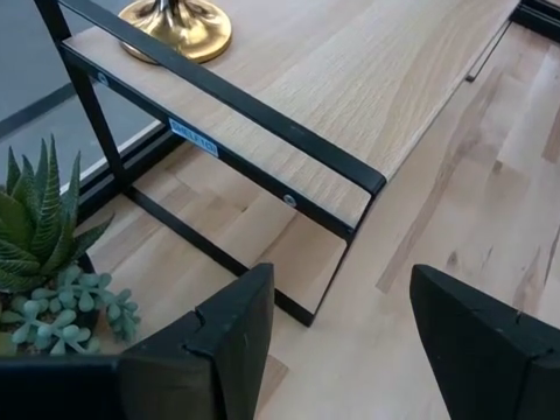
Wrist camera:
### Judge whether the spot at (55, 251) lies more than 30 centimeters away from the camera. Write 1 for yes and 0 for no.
0

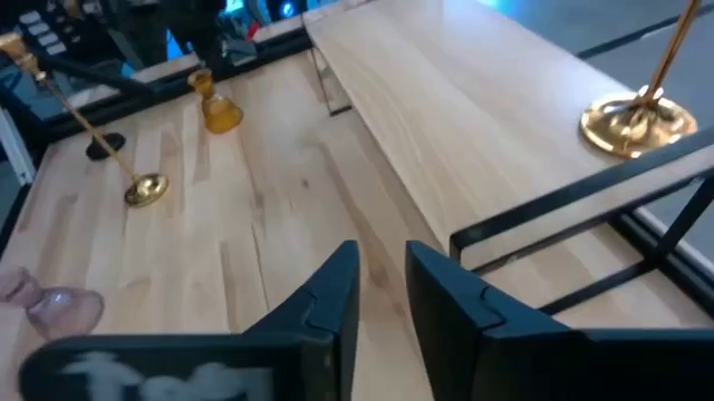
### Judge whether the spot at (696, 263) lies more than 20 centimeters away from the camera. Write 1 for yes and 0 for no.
1

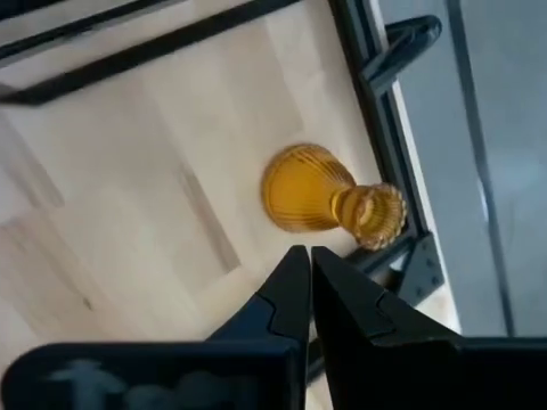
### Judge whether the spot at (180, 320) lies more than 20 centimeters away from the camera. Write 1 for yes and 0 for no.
1

